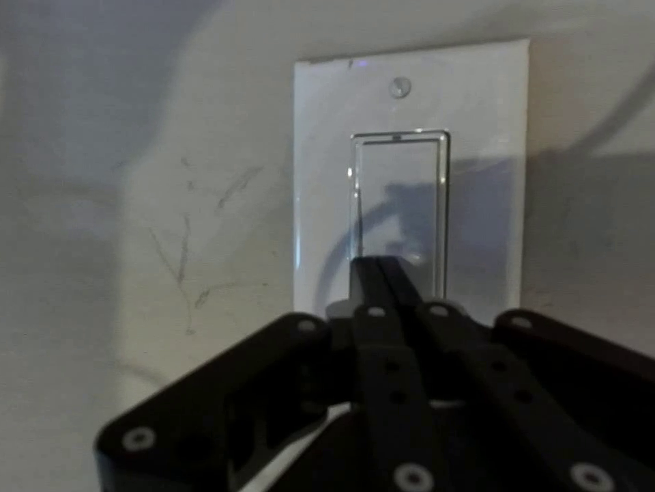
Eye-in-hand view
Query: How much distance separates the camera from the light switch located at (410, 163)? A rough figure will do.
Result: The distance between the lens and the light switch located at (410, 163) is 7 in.
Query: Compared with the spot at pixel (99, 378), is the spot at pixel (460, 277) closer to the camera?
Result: Yes.
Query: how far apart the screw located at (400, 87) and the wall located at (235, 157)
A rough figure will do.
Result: In the real scene, the screw located at (400, 87) and the wall located at (235, 157) are separated by 3 in, point to point.
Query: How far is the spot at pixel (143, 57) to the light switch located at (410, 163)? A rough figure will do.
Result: The direct distance between the spot at pixel (143, 57) and the light switch located at (410, 163) works out to 5 in.
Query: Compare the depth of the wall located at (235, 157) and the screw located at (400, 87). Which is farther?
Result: Of the wall located at (235, 157) and the screw located at (400, 87), the camera is farther from the wall.
